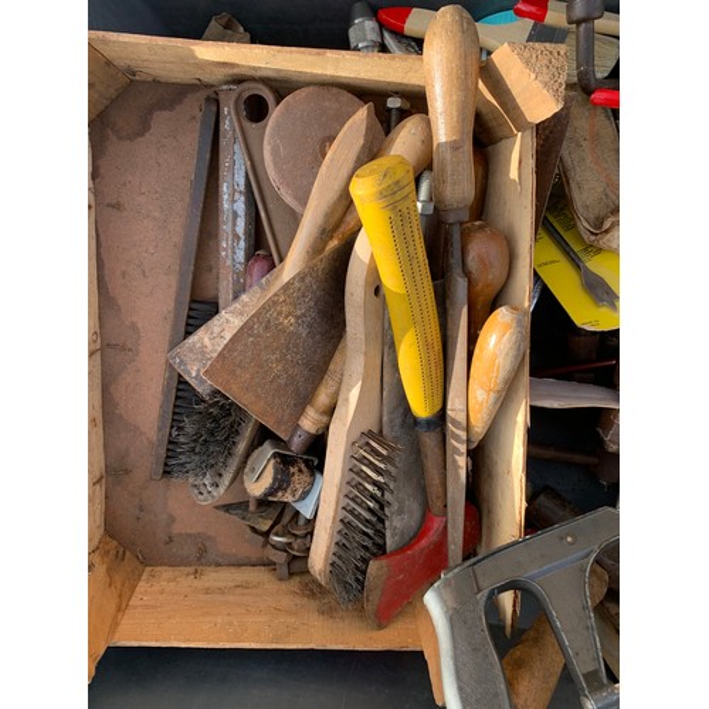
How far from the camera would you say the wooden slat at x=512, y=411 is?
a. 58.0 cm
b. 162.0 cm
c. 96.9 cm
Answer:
a.
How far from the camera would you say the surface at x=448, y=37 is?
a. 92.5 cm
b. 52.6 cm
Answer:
b.
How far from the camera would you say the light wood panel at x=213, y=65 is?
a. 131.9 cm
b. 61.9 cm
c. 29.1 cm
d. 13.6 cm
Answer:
b.
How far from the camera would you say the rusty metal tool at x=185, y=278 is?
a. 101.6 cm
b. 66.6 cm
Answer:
b.
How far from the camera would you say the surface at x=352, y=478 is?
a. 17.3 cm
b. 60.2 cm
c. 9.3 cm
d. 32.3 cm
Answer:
b.
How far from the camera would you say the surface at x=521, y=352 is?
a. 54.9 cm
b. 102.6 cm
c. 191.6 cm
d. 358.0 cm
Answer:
a.
